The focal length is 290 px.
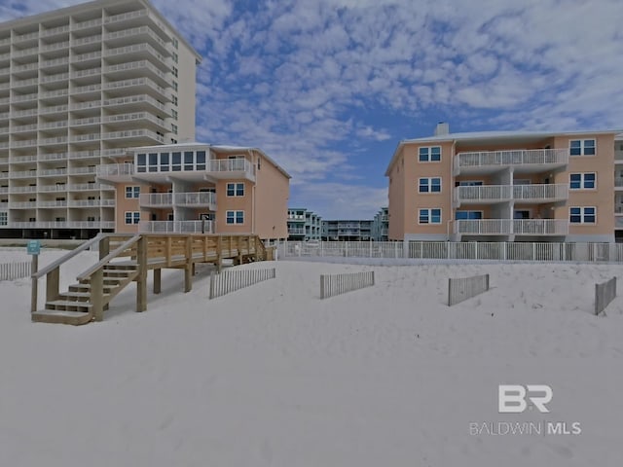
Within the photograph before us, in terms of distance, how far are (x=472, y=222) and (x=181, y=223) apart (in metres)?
25.7

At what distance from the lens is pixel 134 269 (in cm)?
1089

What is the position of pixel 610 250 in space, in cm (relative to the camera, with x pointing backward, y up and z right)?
(-1866, -110, 1925)

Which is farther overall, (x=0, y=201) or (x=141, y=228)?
(x=0, y=201)

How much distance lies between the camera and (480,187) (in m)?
24.0

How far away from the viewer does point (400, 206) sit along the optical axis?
2842cm

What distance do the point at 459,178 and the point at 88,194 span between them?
167 feet

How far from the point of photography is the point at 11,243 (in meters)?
40.2

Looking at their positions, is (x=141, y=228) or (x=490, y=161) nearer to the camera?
(x=490, y=161)

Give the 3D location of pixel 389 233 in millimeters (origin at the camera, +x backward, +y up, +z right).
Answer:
(-34000, -57, 9182)

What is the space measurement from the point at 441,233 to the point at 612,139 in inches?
588

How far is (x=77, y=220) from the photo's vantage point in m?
44.0

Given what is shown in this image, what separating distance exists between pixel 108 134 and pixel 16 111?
787 inches

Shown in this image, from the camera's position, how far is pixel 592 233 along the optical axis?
77.3ft

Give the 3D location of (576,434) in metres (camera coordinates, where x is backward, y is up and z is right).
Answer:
(-4.02, -2.78, 3.67)

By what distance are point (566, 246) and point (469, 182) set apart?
956cm

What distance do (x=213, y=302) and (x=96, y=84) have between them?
51955mm

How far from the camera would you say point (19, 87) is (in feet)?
155

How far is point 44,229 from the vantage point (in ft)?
145

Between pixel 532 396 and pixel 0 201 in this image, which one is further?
pixel 0 201

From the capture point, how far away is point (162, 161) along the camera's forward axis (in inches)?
1115

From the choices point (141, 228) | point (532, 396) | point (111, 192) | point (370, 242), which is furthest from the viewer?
point (111, 192)

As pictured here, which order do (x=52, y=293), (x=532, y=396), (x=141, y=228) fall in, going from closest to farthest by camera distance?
(x=532, y=396)
(x=52, y=293)
(x=141, y=228)
